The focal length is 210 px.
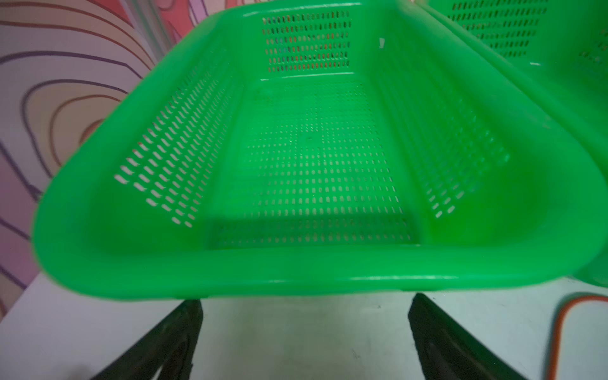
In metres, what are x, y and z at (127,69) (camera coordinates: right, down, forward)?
(-0.282, -0.172, 0.335)

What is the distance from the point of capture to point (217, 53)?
27.0cm

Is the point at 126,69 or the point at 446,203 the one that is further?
the point at 126,69

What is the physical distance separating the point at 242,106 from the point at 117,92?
19.3cm

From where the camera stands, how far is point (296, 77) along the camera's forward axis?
0.359 metres

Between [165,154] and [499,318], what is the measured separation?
267 mm

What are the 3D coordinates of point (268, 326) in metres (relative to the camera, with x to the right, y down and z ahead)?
(-0.026, 0.093, 0.150)

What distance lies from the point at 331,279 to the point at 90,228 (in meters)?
0.114

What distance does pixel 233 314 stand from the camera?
156mm

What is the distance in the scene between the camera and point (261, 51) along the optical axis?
1.107ft

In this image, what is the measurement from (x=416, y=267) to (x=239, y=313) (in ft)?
0.440

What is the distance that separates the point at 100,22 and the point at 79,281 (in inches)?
15.13

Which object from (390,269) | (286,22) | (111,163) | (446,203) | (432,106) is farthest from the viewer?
(286,22)

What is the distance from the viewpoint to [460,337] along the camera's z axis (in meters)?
0.065

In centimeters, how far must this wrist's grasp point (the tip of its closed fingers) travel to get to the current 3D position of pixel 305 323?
6.8

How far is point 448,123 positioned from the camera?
166 mm

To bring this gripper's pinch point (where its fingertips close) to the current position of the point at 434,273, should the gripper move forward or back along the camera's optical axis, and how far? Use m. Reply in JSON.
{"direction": "back", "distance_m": 0.020}

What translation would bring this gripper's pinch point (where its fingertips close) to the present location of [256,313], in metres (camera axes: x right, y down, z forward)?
(-0.035, 0.036, 0.061)

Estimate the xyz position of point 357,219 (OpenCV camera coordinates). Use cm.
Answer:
(4.6, 2.8, 19.0)

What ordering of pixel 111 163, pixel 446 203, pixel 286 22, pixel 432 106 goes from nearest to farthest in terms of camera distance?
1. pixel 111 163
2. pixel 446 203
3. pixel 432 106
4. pixel 286 22

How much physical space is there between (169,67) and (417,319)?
0.829 feet

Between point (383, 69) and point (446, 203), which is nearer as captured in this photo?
point (446, 203)

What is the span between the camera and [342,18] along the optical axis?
0.313 metres

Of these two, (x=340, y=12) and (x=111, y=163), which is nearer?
(x=111, y=163)

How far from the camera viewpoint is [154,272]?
8.1 centimetres

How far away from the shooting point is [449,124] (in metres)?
0.165

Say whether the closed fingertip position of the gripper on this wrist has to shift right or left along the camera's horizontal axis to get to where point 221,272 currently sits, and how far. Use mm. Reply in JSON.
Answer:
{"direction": "left", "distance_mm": 30}
